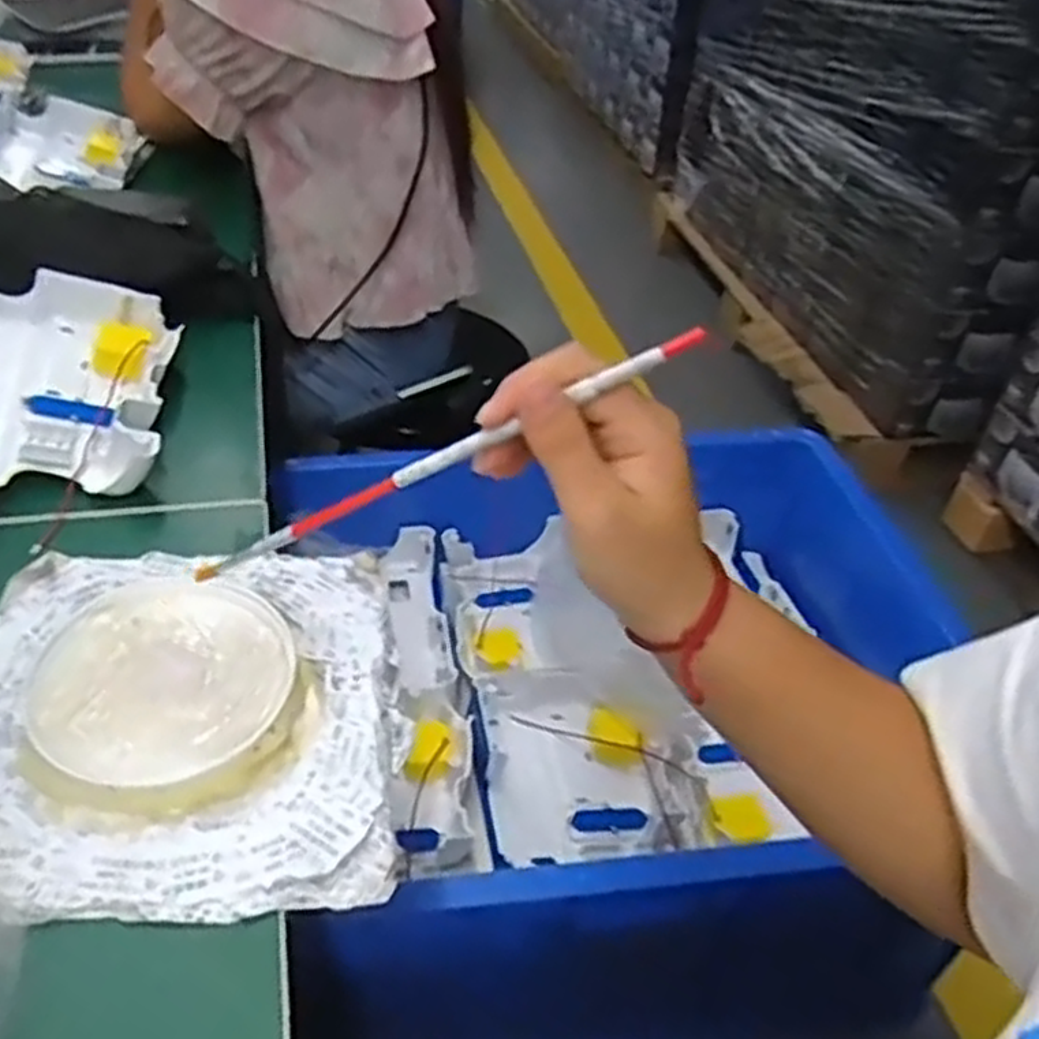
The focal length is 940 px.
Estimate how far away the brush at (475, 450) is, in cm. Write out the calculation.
Edge pixels: (198, 579), (704, 334)
Actual size across the line of sight ≈ 22.0 cm
Apparent size = √((704 - 198)² + (579 - 334)²) = 562 px
Distance from the camera = focal length · actual size / apparent size = 940 · 22.0 / 562 = 36.8 cm
